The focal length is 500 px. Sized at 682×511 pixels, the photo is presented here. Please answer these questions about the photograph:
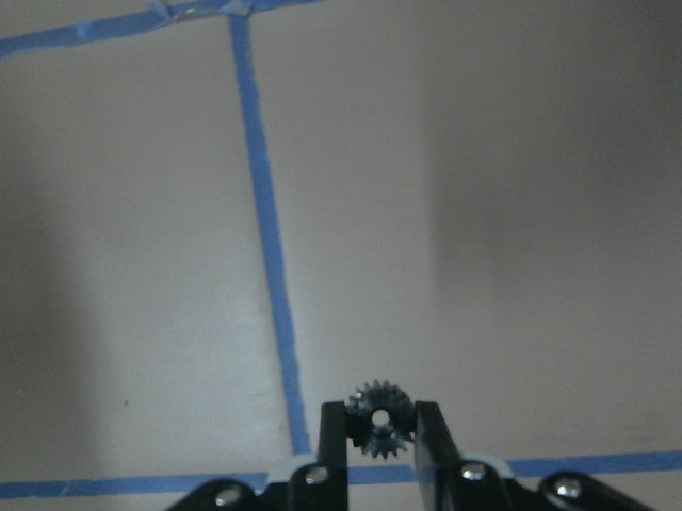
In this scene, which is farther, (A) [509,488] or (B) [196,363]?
(B) [196,363]

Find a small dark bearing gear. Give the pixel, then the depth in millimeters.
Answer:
(380, 421), 155 millimeters

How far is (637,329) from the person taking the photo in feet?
0.757

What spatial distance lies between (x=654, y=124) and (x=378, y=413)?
0.176 m

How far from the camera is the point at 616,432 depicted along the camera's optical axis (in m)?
0.239

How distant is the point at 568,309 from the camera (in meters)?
0.233

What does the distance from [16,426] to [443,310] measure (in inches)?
9.69

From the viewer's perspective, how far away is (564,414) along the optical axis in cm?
24.1

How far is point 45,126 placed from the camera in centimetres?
24.8

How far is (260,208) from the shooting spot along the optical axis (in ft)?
0.795

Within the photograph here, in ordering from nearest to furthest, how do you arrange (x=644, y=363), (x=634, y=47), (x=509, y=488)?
(x=509, y=488) → (x=634, y=47) → (x=644, y=363)

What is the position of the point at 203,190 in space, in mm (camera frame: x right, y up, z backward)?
(-69, 33, -244)

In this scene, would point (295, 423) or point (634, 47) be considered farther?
point (295, 423)

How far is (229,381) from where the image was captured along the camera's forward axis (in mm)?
258

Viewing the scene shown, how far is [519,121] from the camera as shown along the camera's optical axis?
0.223 m

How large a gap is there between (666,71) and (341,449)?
8.24 inches

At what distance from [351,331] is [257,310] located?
49 millimetres

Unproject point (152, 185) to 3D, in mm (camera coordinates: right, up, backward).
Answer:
(-94, 36, -247)
